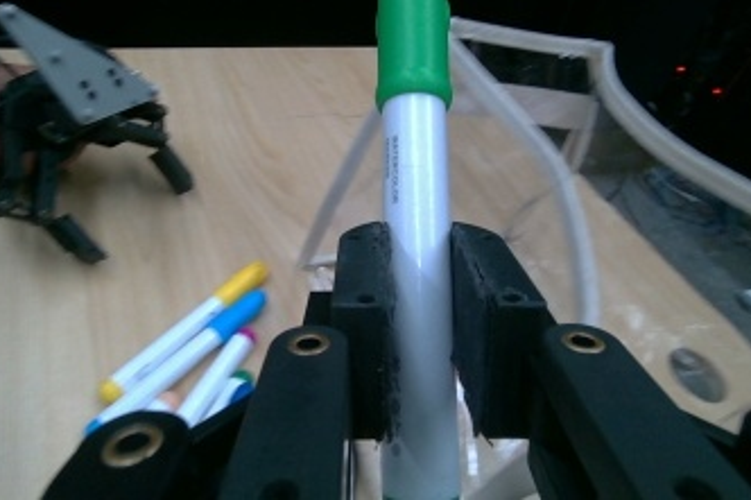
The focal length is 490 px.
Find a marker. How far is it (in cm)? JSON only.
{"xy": [249, 279], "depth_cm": 35.7}
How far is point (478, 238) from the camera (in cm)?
9.8
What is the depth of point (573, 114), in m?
0.349
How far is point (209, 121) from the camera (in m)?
0.495
